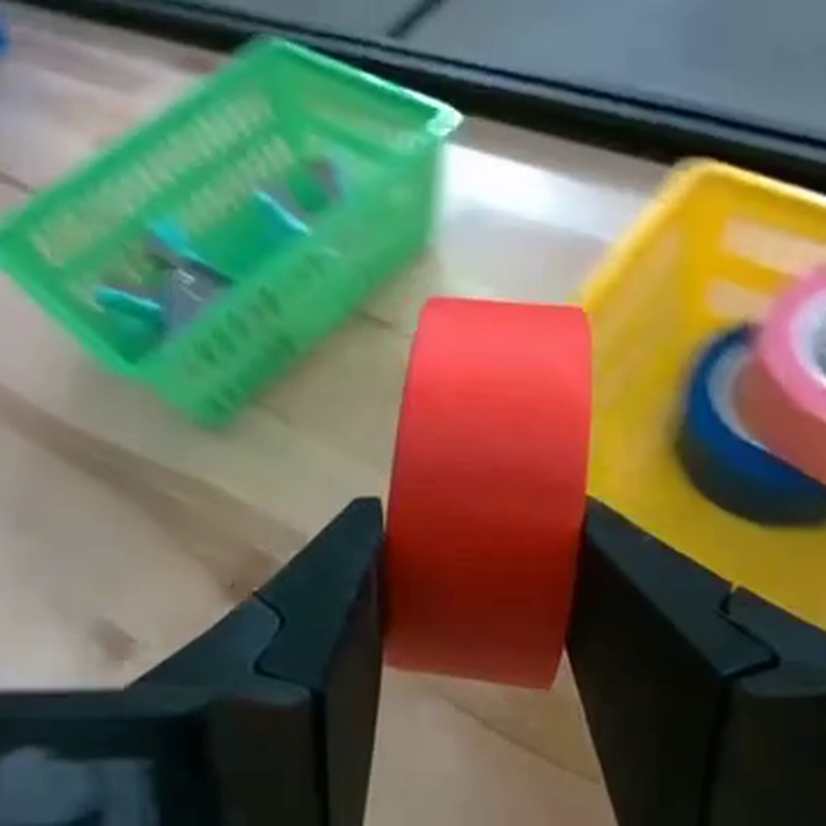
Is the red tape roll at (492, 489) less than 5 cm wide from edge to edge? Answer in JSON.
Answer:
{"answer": true}
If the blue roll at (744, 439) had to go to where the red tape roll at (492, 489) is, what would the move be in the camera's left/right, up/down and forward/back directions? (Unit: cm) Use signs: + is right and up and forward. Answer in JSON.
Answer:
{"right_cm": -8.3, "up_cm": -0.2, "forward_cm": -11.3}
